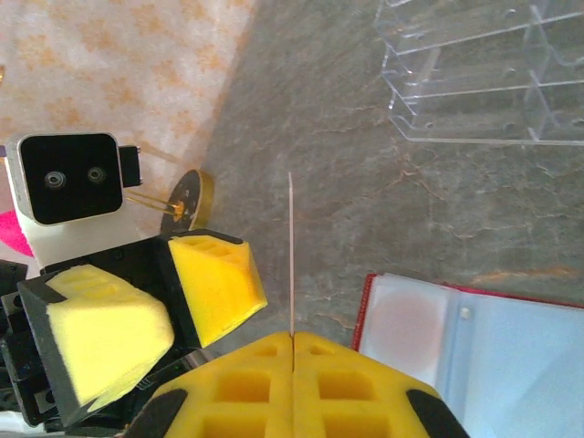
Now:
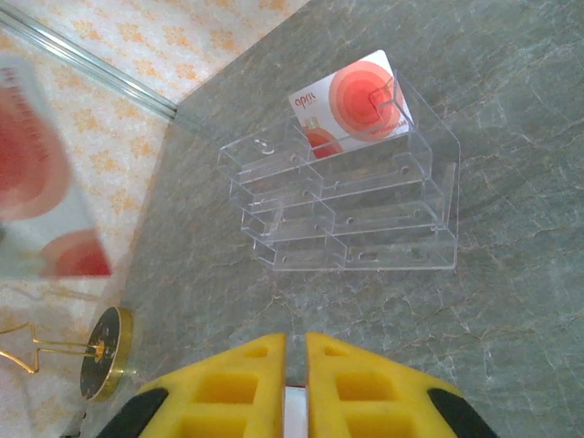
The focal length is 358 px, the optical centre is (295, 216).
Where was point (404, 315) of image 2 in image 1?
out of view
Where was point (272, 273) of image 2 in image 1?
[405, 143]
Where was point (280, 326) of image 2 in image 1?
[410, 208]
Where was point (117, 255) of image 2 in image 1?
[199, 118]
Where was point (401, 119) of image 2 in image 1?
out of view
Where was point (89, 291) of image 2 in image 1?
[170, 151]
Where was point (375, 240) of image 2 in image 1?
out of view
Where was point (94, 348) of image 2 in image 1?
[173, 207]
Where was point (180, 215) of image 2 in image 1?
[277, 74]
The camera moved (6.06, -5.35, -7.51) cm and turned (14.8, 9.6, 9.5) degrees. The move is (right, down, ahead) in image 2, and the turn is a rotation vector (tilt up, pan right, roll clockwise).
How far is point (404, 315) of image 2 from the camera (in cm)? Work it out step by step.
Match in image 1: out of view, so can't triangulate
Depth ≈ 26.6 cm
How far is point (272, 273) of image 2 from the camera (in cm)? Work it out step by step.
Match in image 1: (405, 143)
Lens distortion: small
Without the rotation = (405, 143) rotated by (-14.8, -9.6, -9.5) degrees = (335, 226)
Disparity in x = 335 - 272 = 63 px
Pixels from centre = 335 - 295 = 40 px
Depth = (focal length · move right - pixels from centre · move ahead) / disparity = (358 · 6.06 - 40 · (-7.51)) / 63 = (2169.48 - (-300.4)) / 63 = 2469.88 / 63 = 39.2 cm
